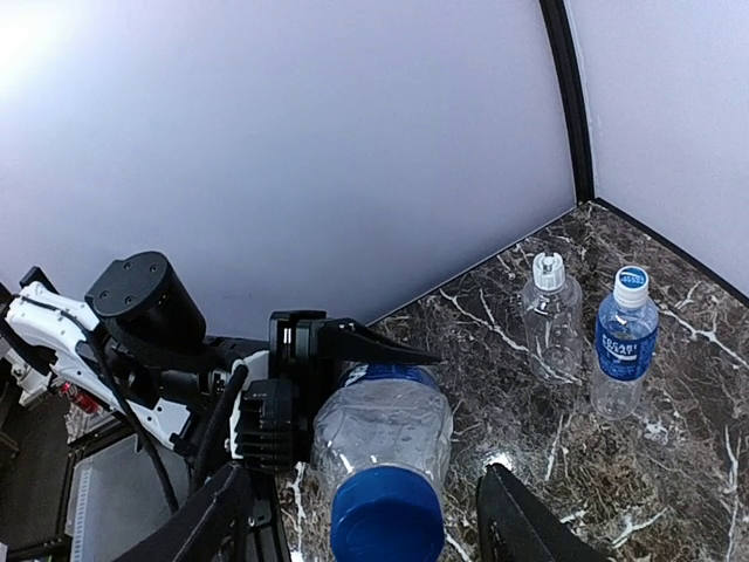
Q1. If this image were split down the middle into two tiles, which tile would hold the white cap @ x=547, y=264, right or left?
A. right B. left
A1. A. right

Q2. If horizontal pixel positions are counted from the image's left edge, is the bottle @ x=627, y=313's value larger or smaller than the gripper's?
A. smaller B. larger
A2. B. larger

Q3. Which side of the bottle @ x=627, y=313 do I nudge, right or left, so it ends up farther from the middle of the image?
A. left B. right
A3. A. left

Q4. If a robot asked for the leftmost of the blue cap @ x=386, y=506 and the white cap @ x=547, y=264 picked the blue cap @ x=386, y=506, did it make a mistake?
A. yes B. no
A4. B. no

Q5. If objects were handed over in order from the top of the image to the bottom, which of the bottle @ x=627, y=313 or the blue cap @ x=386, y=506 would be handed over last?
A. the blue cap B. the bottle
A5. A. the blue cap

